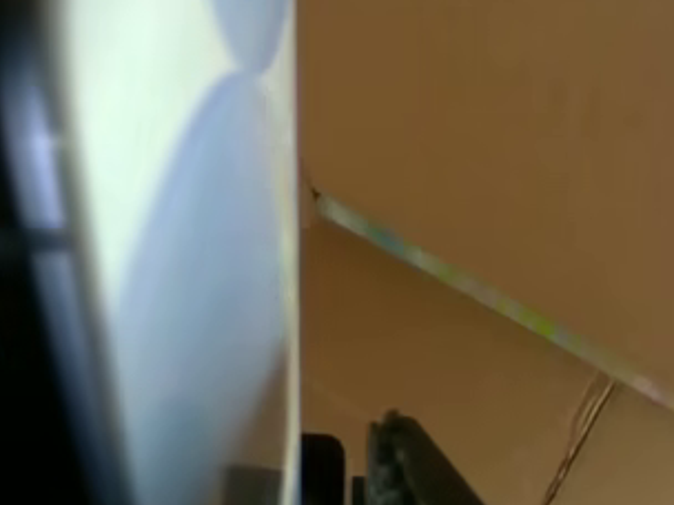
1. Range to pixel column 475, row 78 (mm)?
579
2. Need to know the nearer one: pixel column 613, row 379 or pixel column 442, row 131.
pixel column 442, row 131
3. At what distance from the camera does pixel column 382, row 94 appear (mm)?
685
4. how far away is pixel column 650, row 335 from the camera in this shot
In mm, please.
792
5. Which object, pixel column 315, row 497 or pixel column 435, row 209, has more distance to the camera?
pixel column 435, row 209
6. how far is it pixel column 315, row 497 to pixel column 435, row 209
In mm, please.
656
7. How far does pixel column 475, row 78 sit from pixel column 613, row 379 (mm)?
531
